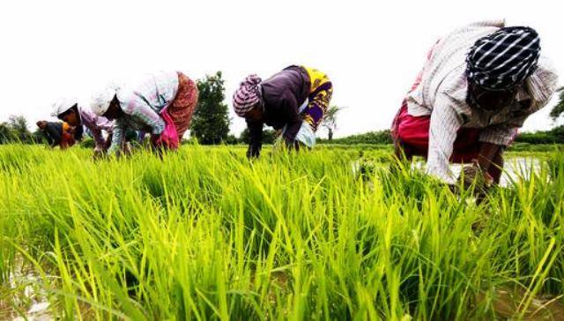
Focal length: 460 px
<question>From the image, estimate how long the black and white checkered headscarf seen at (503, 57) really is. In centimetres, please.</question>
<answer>24</answer>
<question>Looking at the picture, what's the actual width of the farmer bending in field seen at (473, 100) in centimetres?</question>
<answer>39</answer>
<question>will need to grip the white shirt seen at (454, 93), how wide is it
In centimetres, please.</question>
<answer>47</answer>
